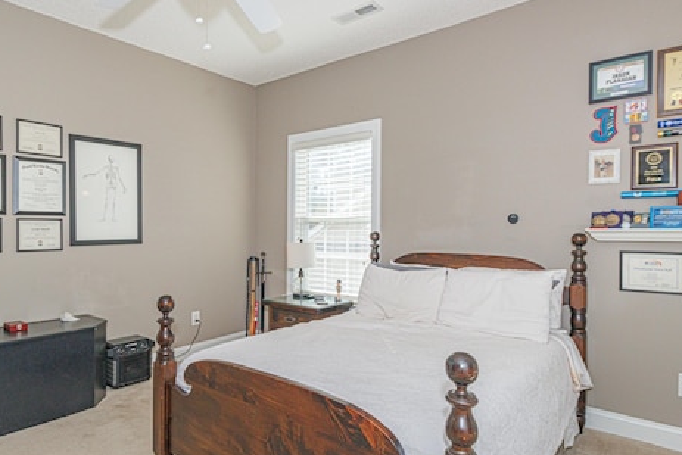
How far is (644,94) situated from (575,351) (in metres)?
1.56

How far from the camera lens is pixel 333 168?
4.25 m

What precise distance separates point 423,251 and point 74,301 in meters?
2.77

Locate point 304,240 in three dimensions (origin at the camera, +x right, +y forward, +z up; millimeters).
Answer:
(-380, 4509, -135)

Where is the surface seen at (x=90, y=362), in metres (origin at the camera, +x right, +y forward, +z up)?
(-1.74, 2.98, -0.94)

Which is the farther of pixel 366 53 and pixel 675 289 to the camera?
pixel 366 53

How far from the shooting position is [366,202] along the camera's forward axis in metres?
4.02

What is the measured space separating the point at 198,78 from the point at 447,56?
2283mm

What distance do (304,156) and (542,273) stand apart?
2.52m

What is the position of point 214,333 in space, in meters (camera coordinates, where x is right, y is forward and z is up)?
(-1.28, 4.43, -1.07)

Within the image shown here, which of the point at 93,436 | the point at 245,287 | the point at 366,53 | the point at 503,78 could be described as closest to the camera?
the point at 93,436

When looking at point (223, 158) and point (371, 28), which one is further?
point (223, 158)

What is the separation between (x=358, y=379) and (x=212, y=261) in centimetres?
295

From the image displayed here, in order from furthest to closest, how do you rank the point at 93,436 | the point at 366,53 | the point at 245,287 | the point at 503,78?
the point at 245,287, the point at 366,53, the point at 503,78, the point at 93,436

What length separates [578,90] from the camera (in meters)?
3.06

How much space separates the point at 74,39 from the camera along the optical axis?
339 centimetres

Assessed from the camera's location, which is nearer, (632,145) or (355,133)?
(632,145)

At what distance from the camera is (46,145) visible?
3216 mm

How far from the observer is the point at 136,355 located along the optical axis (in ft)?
11.5

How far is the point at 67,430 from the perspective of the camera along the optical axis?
2639 millimetres

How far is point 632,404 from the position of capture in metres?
2.86

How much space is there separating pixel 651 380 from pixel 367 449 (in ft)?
7.37

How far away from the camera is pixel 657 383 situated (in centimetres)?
279
